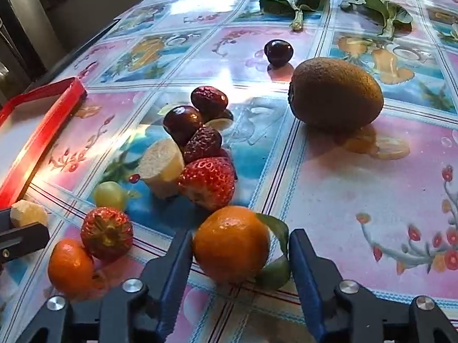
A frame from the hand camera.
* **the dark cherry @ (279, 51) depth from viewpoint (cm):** 21.4
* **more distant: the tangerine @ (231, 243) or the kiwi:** kiwi
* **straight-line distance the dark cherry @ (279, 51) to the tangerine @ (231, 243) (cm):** 17.8
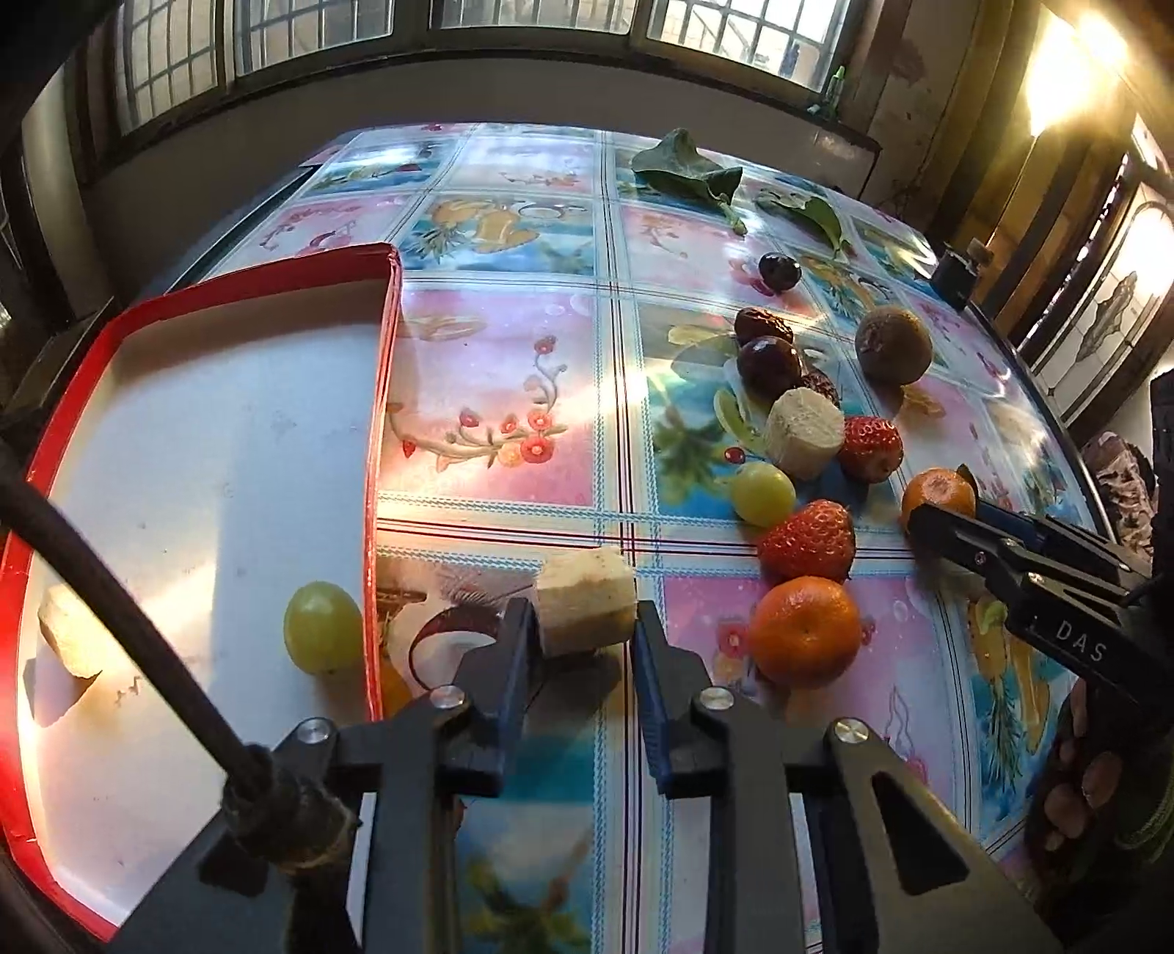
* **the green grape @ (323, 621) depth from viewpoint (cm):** 9.6
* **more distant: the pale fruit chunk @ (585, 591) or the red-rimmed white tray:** red-rimmed white tray
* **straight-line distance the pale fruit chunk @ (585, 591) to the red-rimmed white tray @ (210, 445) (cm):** 15.9
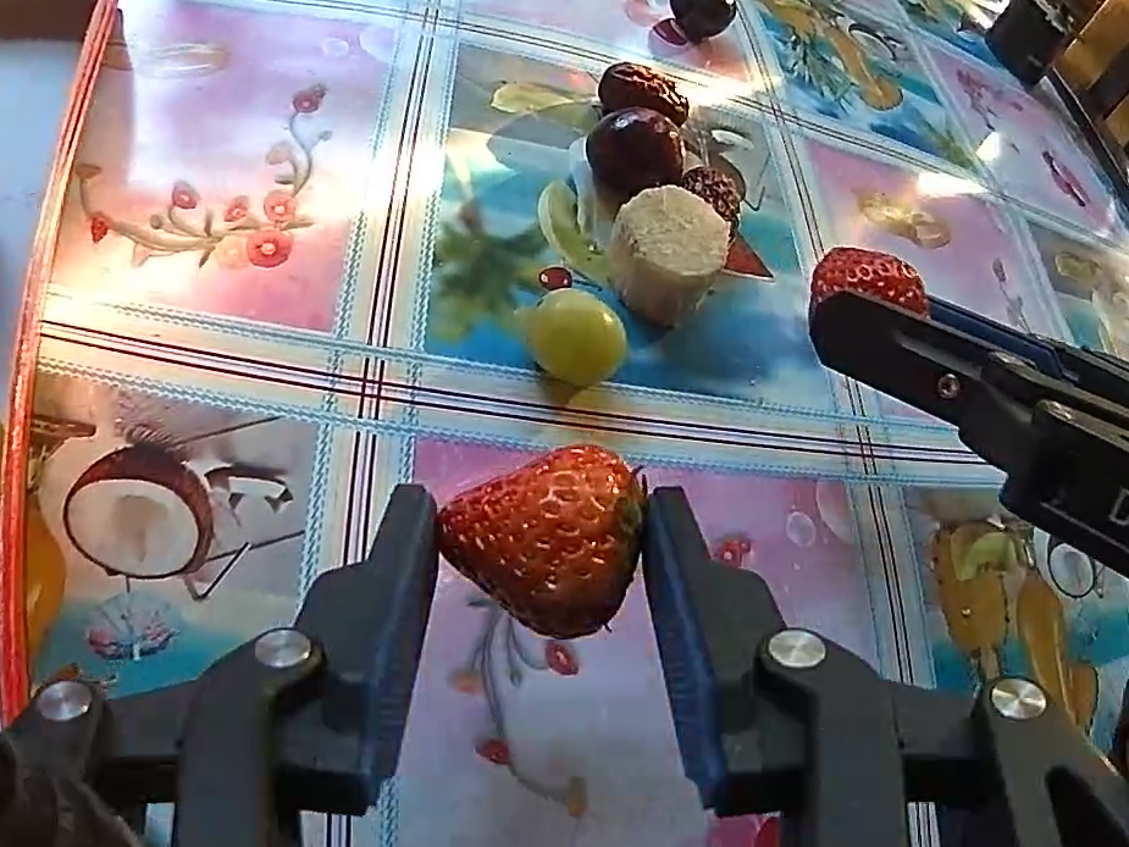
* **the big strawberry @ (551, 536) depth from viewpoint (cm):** 10.7
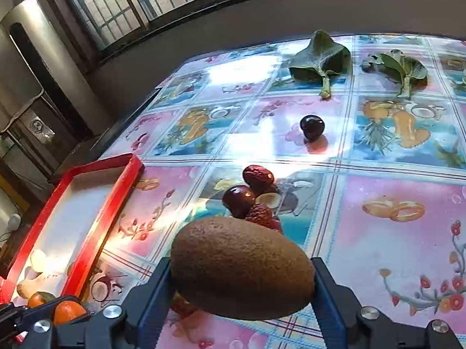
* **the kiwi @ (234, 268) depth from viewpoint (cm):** 9.3
